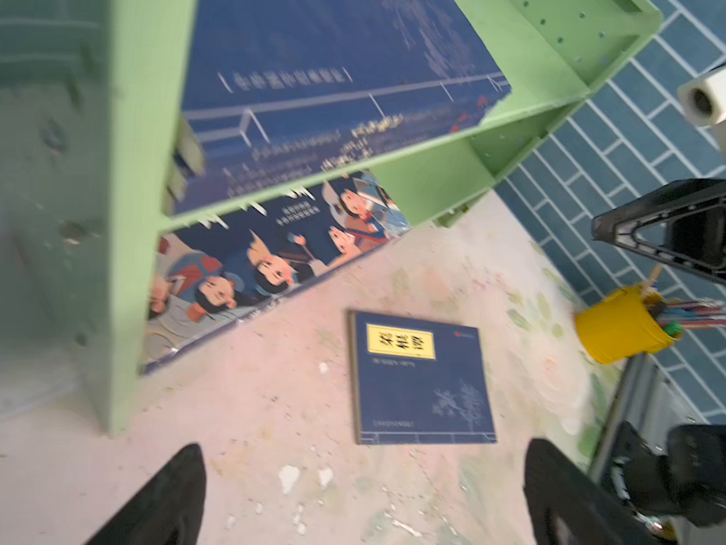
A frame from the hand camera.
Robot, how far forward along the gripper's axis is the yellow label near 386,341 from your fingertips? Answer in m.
0.287 m
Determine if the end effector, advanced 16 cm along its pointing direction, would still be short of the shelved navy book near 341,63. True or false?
False
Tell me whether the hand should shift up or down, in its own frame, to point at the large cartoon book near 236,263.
Down
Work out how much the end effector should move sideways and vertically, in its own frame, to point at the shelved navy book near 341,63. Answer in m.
Left 0.006 m and up 0.079 m
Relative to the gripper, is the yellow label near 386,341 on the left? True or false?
False
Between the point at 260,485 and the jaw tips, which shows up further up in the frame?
The jaw tips
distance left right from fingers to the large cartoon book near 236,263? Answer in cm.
Left 7.9 cm
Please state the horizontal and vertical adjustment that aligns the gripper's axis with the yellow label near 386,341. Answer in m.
Right 0.032 m and down 0.215 m
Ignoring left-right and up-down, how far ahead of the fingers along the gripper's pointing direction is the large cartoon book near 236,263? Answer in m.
0.152 m
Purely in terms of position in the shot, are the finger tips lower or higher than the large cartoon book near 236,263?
Lower
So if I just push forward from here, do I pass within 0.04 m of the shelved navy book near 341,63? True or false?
False
